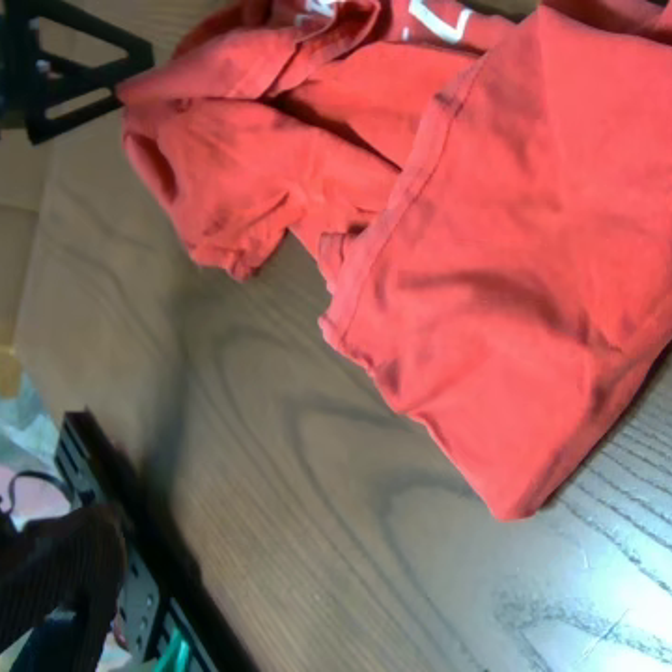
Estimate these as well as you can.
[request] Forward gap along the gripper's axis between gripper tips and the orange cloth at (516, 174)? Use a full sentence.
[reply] Moving straight along its axis, the tool tip reaches the level of the orange cloth at (516, 174) after 18.1 centimeters.
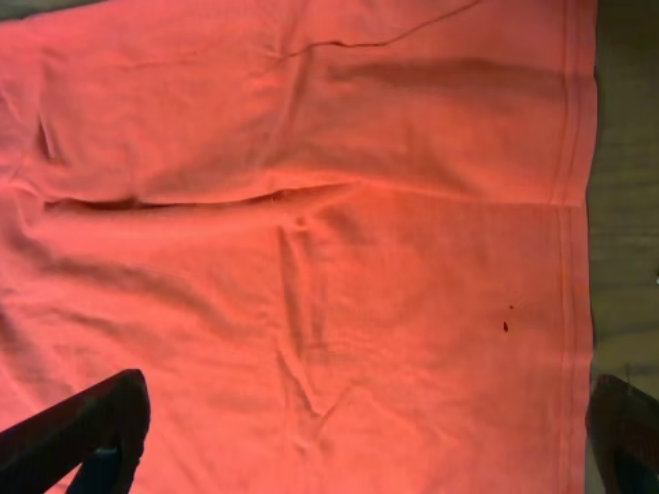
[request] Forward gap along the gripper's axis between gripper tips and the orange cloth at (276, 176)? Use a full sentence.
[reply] Moving straight along its axis, the tool tip reaches the level of the orange cloth at (276, 176) after 18.3 centimeters.
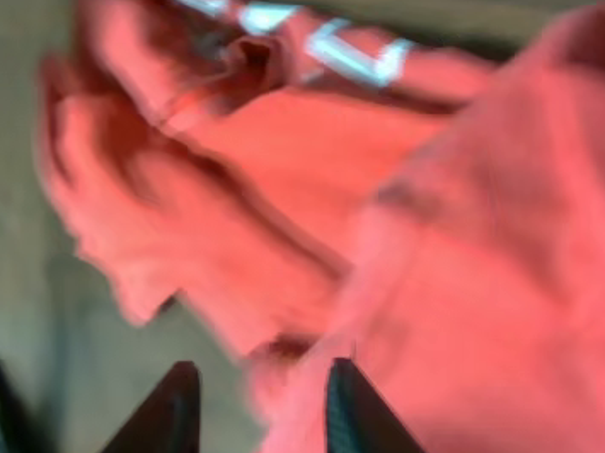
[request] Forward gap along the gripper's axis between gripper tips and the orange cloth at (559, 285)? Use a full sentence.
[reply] Moving straight along its axis, the tool tip reaches the level of the orange cloth at (559, 285) after 5.2 centimeters.
